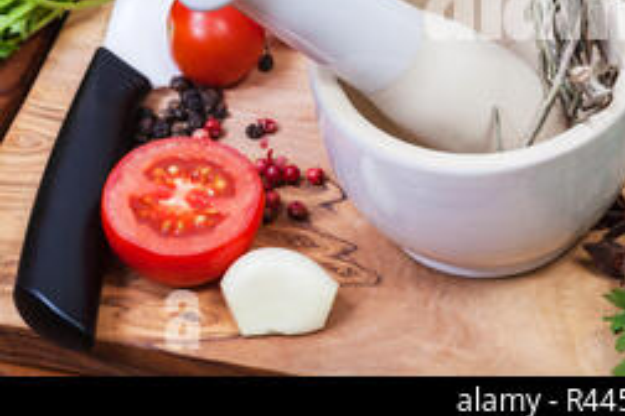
[request] i need the depth for the tomato slice
[reply] 75.7 centimetres
[request] Can you tell how far the spot at (494, 211) is from the camera?
[reply] 69.9 centimetres
[request] What distance is the white ceramic mortar at (487, 184) from the camera at?
[reply] 68.8 centimetres
[request] What's the depth to the white ceramic pestle at (360, 30)?
[reply] 68.7 centimetres
[request] Say how far the white ceramic mortar at (487, 184) is from the spot at (465, 55).
[reply] 4.7 centimetres
[request] Work out how far the spot at (21, 154) is from the camera's viewpoint.
[reply] 79.8 centimetres
[request] Find the distance between the spot at (579, 65) and the camera.
[reply] 71.6 centimetres
[request] I'd like the distance from the camera to the spot at (465, 55).
[reply] 71.6 centimetres
